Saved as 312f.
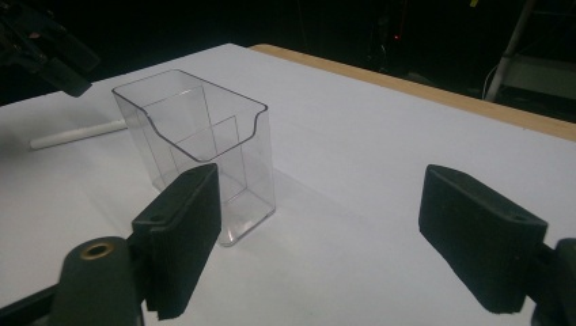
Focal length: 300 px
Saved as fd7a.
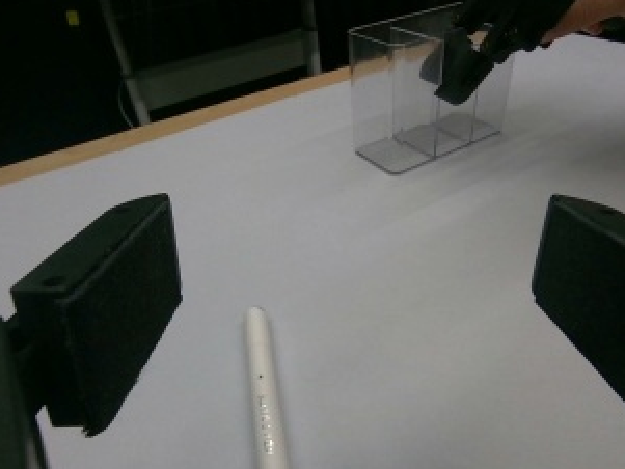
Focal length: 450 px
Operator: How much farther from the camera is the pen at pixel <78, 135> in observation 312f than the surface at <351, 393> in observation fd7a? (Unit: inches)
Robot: 6 in
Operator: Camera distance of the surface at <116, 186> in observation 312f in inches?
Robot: 12 in
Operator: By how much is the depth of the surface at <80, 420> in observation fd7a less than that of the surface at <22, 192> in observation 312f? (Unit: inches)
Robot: 9 in
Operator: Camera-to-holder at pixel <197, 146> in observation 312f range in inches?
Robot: 9 in
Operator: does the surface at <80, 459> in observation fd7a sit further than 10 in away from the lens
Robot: No
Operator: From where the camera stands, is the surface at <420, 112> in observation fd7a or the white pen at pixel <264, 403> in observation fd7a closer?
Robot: The white pen at pixel <264, 403> in observation fd7a
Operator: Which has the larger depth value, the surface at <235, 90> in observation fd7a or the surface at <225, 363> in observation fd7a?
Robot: The surface at <235, 90> in observation fd7a
